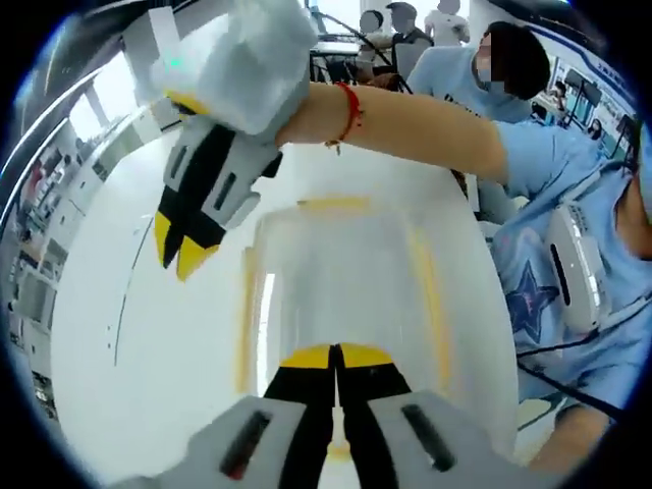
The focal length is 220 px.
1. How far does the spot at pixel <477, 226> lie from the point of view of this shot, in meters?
That's 0.257 m.
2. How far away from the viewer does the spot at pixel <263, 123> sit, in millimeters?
89 mm.
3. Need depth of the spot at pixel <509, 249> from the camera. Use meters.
Its depth is about 0.295 m.
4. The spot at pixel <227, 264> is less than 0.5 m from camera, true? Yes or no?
Yes.
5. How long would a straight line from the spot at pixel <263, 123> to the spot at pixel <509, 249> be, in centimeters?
It's about 42.1 cm.
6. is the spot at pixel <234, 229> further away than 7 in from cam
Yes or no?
Yes.
